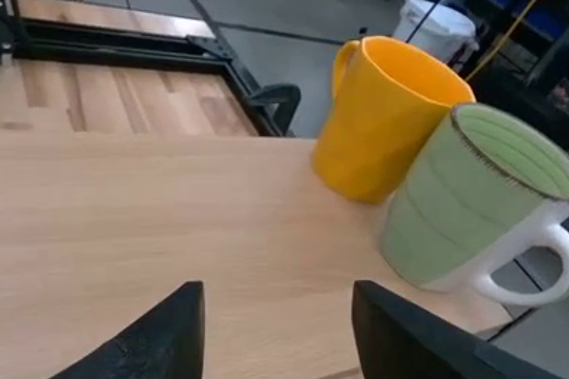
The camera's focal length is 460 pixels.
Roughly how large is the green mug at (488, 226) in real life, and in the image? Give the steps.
Actual size ≈ 11.5 cm
Edge pixels: (477, 289), (509, 115)
Size in the image = √((509 - 477)² + (289 - 115)²) = 177 px
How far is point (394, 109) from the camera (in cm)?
30.1
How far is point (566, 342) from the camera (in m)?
1.828
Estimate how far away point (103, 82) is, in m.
0.618
